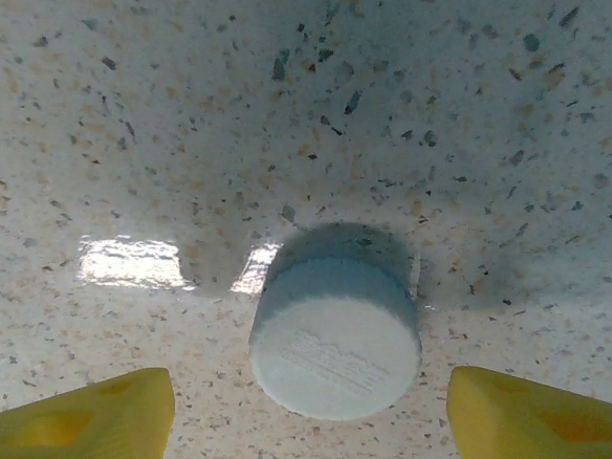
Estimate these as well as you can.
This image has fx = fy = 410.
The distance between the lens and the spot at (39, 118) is 9 centimeters.
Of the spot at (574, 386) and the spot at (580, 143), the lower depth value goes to the spot at (580, 143).
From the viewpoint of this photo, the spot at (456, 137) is 8 centimeters away.
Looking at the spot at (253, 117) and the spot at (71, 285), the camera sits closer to the spot at (253, 117).
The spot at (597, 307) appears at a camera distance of 10 centimeters.
